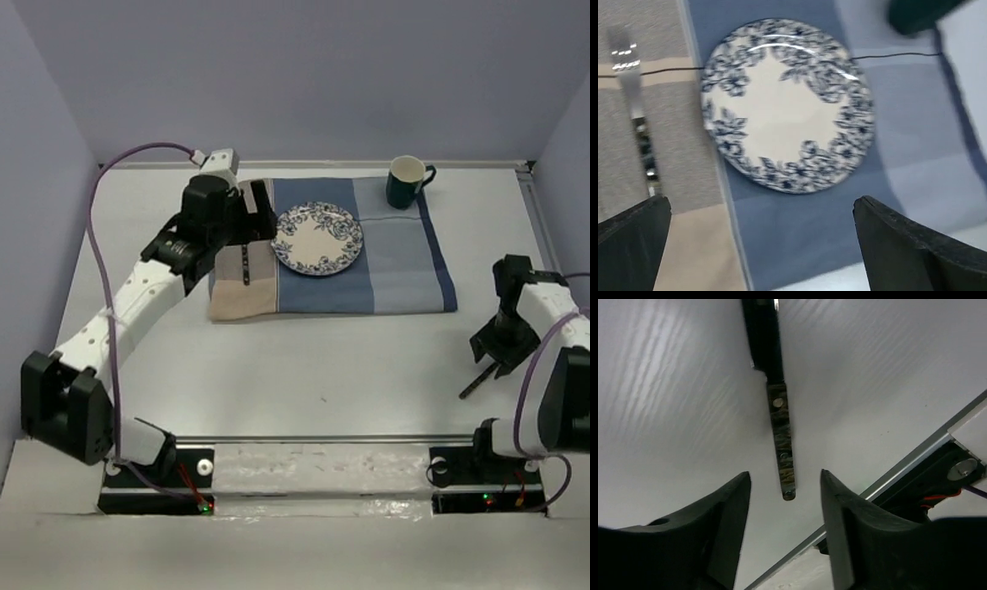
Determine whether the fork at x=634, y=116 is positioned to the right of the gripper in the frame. no
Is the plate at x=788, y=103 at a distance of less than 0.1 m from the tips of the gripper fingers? no
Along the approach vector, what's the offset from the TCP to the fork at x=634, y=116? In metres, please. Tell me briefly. Approx. 0.177 m.
